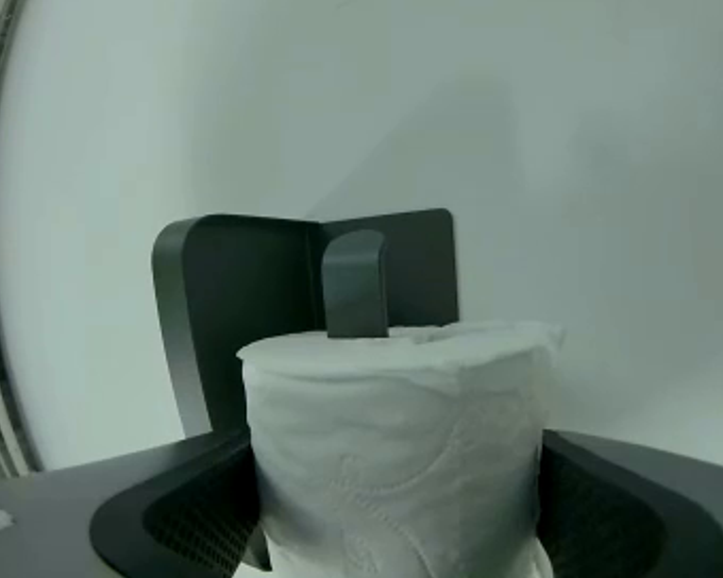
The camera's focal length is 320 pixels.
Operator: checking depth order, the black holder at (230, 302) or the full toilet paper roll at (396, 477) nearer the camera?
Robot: full toilet paper roll
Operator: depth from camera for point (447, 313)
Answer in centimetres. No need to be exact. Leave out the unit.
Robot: 15
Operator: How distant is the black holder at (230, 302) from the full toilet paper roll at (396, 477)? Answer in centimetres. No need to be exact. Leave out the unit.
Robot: 9
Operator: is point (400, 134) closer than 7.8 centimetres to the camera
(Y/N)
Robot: N.
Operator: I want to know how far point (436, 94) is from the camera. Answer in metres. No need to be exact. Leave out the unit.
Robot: 0.14
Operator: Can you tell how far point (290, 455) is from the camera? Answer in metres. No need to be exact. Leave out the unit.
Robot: 0.07
